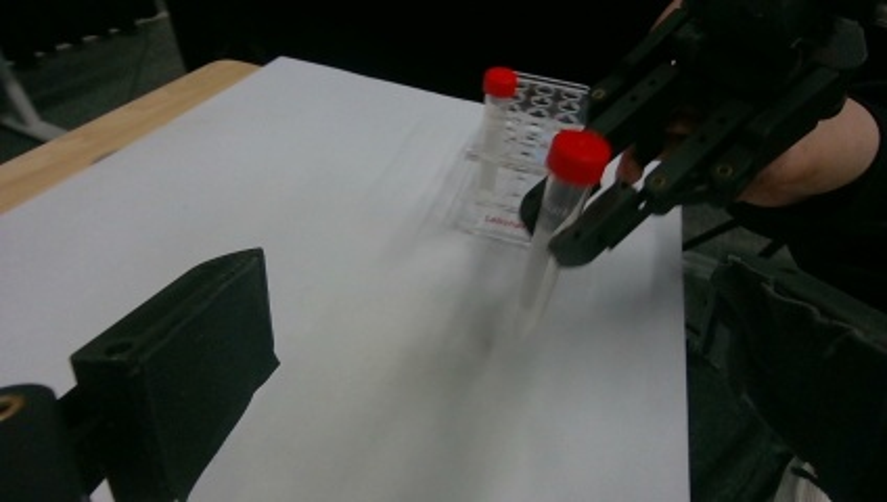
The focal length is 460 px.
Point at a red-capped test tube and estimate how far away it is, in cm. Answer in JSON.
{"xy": [501, 78], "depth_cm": 29.3}
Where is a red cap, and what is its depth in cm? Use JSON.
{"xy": [580, 151], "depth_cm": 16.1}
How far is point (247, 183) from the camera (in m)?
0.40
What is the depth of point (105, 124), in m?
0.48
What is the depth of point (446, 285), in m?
0.33
